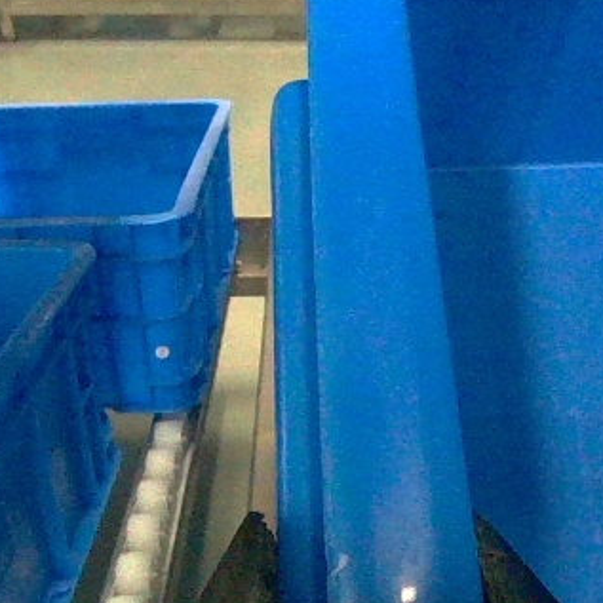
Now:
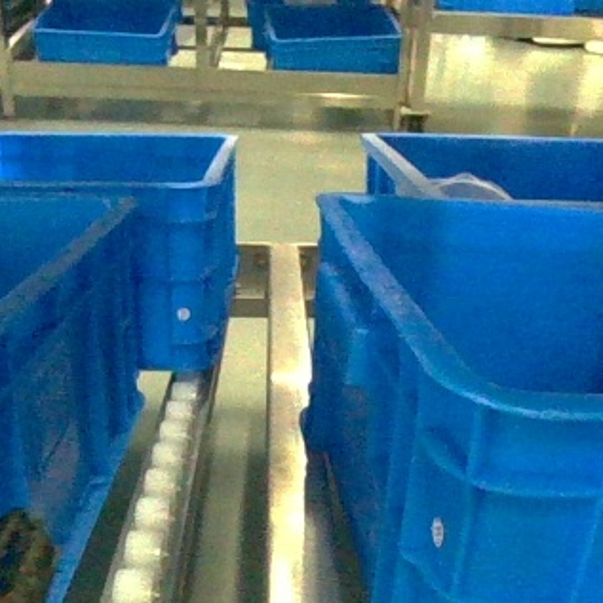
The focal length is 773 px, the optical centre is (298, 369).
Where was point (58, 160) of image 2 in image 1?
[38, 137]
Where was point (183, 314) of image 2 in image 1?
[162, 353]
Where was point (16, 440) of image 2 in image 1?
out of view
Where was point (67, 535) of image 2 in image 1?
out of view
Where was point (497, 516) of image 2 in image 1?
out of view
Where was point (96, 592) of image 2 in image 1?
out of view
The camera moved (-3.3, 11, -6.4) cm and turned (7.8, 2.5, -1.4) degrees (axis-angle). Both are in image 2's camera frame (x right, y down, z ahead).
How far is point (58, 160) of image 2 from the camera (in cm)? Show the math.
Match in image 1: (38, 137)
Lens distortion: small
Without the rotation = (38, 137) rotated by (-7.8, -2.5, 1.4) degrees = (13, 239)
Disparity in y = 239 - 160 = 79 px
Pixels from centre = 239 - 369 = -130 px
Depth = (focal length × move down - pixels from centre × move ahead) / disparity = (773 × 11 - (-130) × (-6.4)) / 79 = (8503 - 832) / 79 = 7671 / 79 = 97.1 cm
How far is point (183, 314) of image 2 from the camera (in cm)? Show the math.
Match in image 1: (162, 353)
Lens distortion: small
Without the rotation = (162, 353) rotated by (-7.8, -2.5, 1.4) degrees = (125, 455)
Disparity in y = 455 - 314 = 141 px
Pixels from centre = 455 - 369 = 86 px
Depth = (focal length × move down - pixels from centre × move ahead) / disparity = (773 × 11 - 86 × (-6.4)) / 141 = (8503 - (-550.4)) / 141 = 9053.4 / 141 = 64.2 cm
